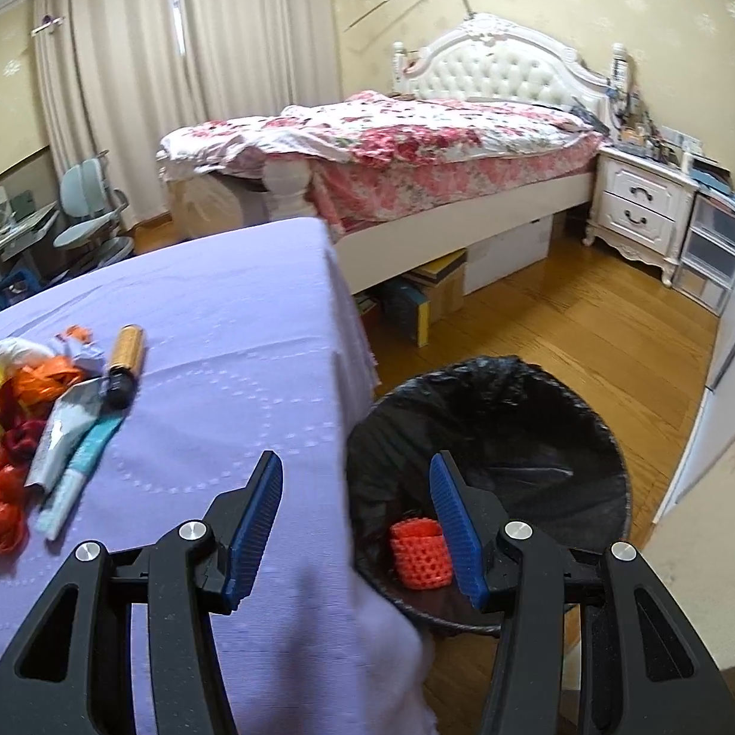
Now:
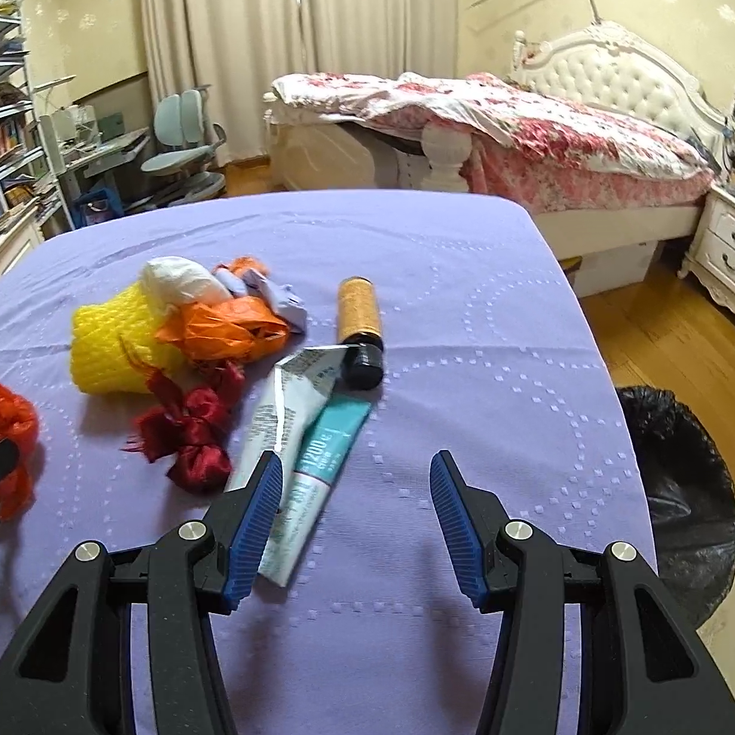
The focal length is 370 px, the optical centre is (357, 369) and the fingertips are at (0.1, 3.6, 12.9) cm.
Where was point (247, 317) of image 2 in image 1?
[53, 371]
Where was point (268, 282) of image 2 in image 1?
[73, 342]
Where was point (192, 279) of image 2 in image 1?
[19, 351]
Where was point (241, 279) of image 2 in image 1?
[65, 343]
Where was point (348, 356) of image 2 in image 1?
[107, 386]
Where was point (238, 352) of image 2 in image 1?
[49, 396]
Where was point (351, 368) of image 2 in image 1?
[107, 394]
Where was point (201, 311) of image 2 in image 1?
[24, 372]
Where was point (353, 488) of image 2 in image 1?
[100, 477]
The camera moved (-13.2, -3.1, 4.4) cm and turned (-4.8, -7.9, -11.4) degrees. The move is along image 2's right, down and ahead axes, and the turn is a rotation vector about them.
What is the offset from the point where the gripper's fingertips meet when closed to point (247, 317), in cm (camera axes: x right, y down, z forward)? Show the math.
Match in image 1: (53, 371)
Lens distortion: too large to triangulate
Depth ~ 18.7 cm
Right of the camera ~ -5.8 cm
Down from the camera ~ -2.7 cm
Offset = (right, down, depth) - fingertips = (-5.8, -2.7, 18.7) - (0.1, 3.6, 12.9) = (-5.9, -6.3, 5.8) cm
Is that point where the fingertips would close? no
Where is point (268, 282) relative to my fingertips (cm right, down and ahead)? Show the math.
Match in image 1: (73, 342)
Lens distortion: too large to triangulate
Depth ~ 20.3 cm
Right of the camera ~ -5.1 cm
Down from the camera ~ -5.0 cm
Offset = (right, down, depth) - fingertips = (-5.1, -5.0, 20.3) - (0.1, 3.6, 12.9) = (-5.2, -8.6, 7.4) cm
Is that point where the fingertips would close? no
